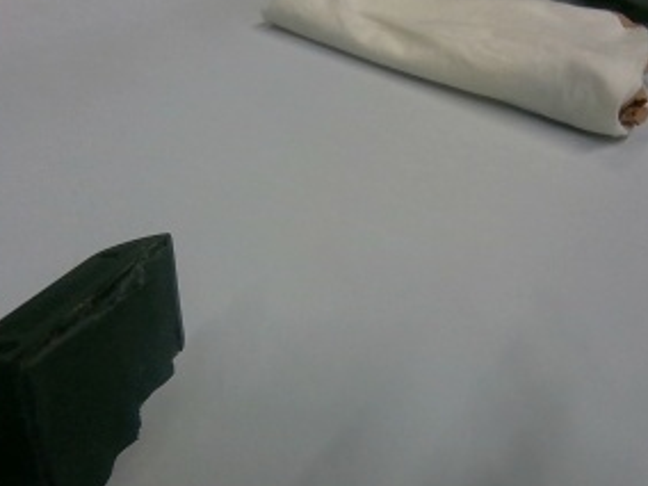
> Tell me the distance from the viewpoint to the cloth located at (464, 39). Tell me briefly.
25.4 cm, roughly.
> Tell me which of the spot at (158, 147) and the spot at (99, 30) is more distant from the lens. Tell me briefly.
The spot at (99, 30).
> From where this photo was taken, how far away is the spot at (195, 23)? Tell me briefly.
Approximately 31.4 cm.
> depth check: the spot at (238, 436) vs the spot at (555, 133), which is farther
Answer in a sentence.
I'd go with the spot at (555, 133).
